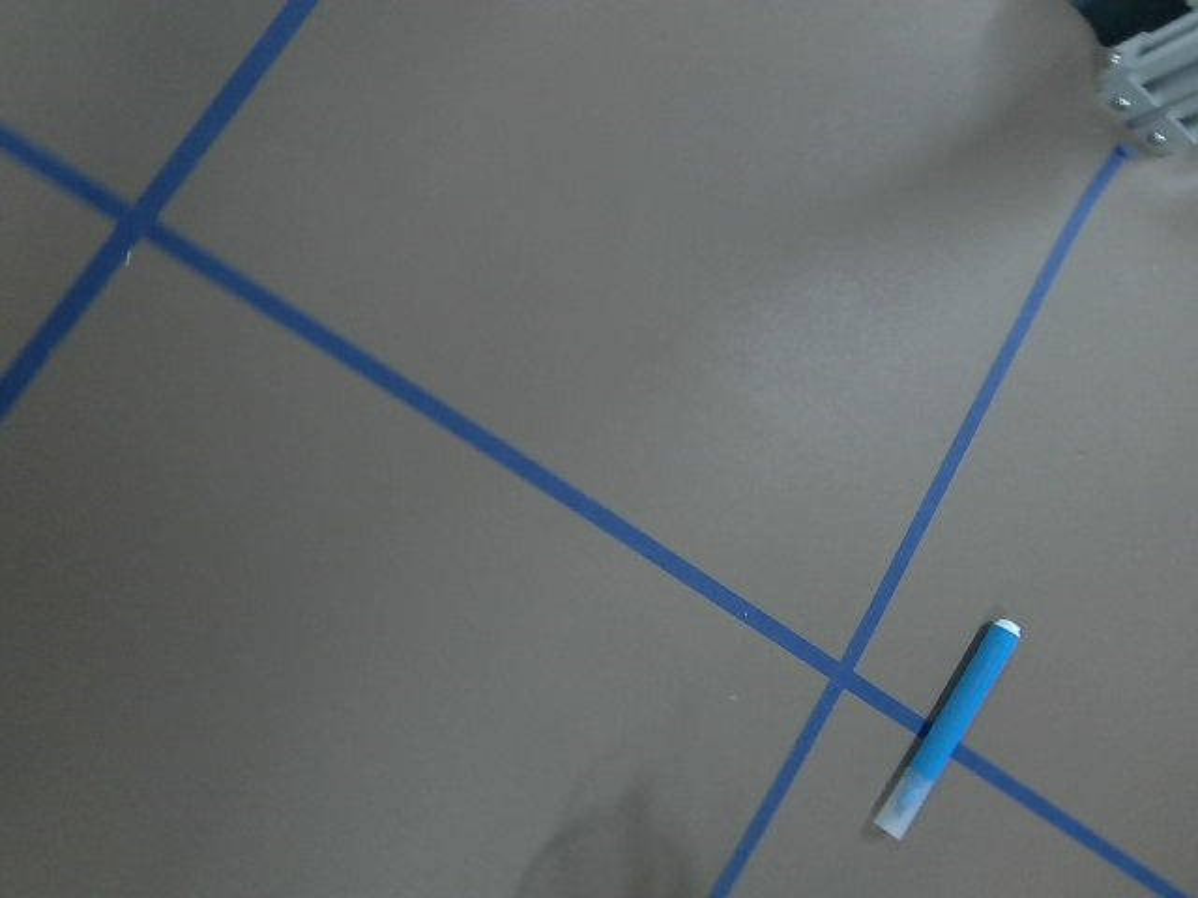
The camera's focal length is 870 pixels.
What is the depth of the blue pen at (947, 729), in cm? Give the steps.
True span ≈ 13.3 cm
Edges: (887, 831), (1011, 622)
Span in pixels = √((1011 − 887)² + (831 − 622)²) = 243 px
Depth = focal length × true span ÷ span in pixels = 870 × 13.3 ÷ 243 = 47.6 cm
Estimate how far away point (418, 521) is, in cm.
39.7
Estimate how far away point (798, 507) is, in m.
0.455
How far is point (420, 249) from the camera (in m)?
0.398
